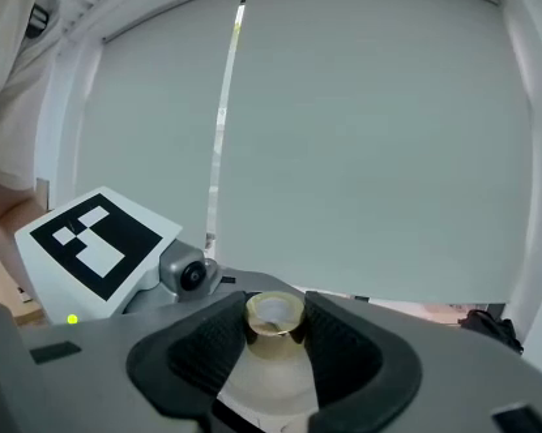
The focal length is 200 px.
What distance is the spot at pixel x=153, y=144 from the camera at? Depth: 1163 mm.
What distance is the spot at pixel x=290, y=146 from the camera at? Depth: 915 mm.
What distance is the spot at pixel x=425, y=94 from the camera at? Depth: 688 mm.
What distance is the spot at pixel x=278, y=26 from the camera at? Depth: 828 mm.
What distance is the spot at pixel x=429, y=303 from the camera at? Depth: 820 mm.
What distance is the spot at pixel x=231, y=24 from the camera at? Depth: 900 mm.
